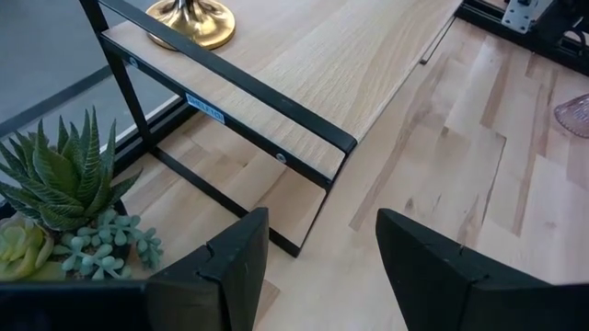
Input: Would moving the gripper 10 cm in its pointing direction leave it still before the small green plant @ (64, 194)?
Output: No.
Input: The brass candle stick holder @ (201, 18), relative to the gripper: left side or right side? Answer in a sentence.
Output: The lateral correction needed for the brass candle stick holder @ (201, 18) is to the left.
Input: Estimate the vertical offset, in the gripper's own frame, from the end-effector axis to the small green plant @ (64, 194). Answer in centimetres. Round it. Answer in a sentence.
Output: For the arm to point straight at the small green plant @ (64, 194), its up/down shift in the tool frame is 3 cm down.
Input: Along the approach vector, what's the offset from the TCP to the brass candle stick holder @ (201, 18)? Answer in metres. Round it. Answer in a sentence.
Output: Only counting the approach direction, the brass candle stick holder @ (201, 18) is forward of the fingertip plane by 0.14 m.
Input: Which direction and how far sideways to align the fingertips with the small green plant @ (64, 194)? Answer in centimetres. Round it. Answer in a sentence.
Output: The left-right offset of the small green plant @ (64, 194) with respect to the end effector is 17 cm left.
